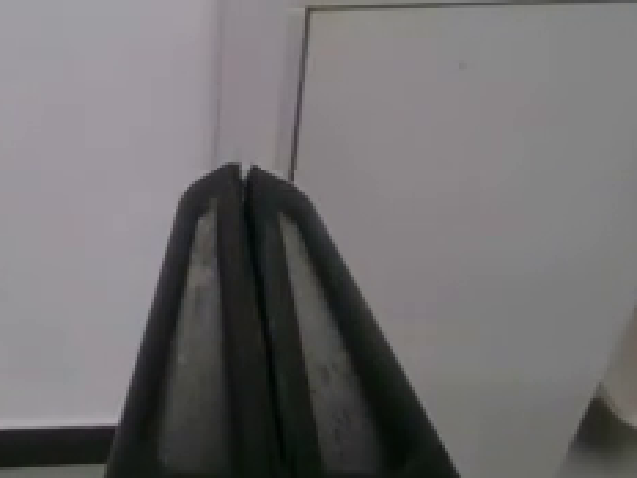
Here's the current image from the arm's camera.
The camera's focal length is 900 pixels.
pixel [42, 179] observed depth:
90.7 centimeters
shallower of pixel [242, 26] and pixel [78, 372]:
Pixel [242, 26]
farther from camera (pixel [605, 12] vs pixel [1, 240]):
Pixel [1, 240]
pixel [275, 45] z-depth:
52.3 centimeters
